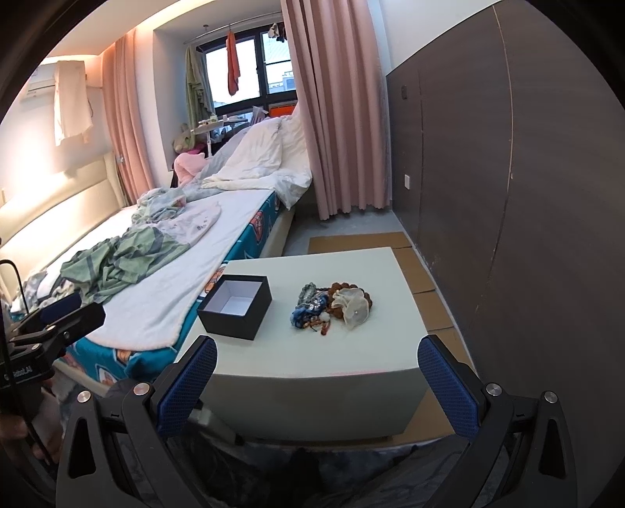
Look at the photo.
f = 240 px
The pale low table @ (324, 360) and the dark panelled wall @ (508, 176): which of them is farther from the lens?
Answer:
the dark panelled wall
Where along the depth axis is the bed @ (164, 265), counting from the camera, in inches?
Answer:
26.5 inches
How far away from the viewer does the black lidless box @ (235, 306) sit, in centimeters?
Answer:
48.2 centimeters
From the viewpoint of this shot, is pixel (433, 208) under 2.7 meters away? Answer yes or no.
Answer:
yes
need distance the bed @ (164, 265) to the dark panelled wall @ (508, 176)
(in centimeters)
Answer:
108.2 centimeters
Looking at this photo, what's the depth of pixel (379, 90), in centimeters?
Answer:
142.5 centimeters
